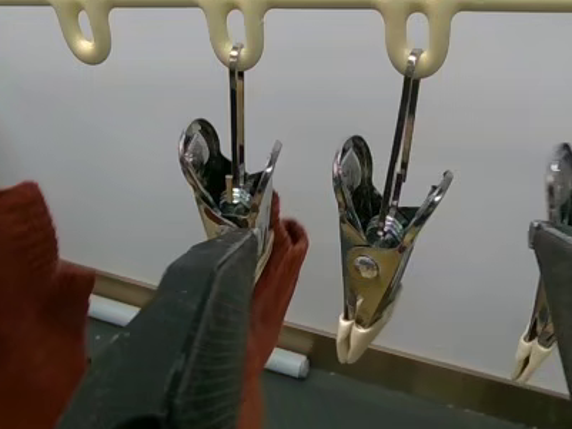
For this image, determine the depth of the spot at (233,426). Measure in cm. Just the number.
8.4

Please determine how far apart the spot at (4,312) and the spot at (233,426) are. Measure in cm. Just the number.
16.5

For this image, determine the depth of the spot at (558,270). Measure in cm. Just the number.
9.2

